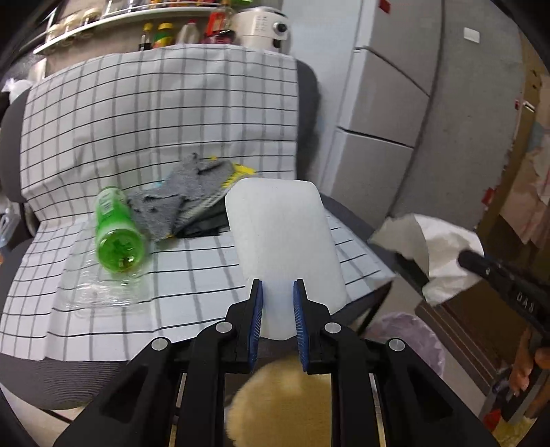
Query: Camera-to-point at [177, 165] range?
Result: approx. 40.1 centimetres
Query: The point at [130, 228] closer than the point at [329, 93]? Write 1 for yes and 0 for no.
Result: 1
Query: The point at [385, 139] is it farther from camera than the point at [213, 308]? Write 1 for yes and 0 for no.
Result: 1
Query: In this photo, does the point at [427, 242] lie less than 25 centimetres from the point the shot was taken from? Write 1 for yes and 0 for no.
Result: 1
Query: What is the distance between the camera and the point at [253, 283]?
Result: approx. 11.5 centimetres
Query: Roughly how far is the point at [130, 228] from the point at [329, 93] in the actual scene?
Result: approx. 63.6 centimetres
